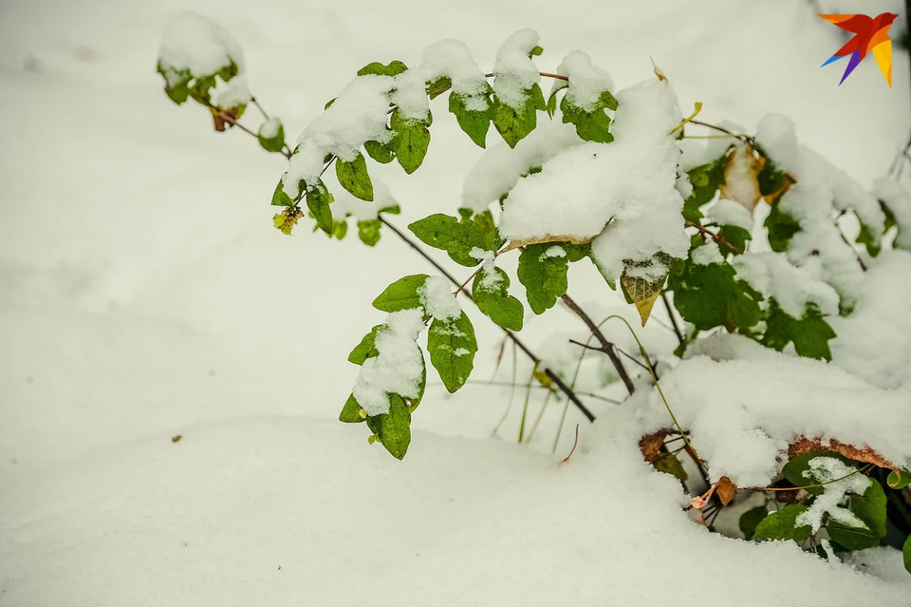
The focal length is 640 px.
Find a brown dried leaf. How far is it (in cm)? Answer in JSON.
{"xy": [841, 449], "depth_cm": 29.7}
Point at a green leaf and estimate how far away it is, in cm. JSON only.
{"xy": [715, 297], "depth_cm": 34.1}
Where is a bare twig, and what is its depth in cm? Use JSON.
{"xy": [602, 341], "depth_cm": 36.4}
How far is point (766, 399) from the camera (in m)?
0.324
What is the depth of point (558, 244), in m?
0.288
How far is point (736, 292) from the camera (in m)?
0.342
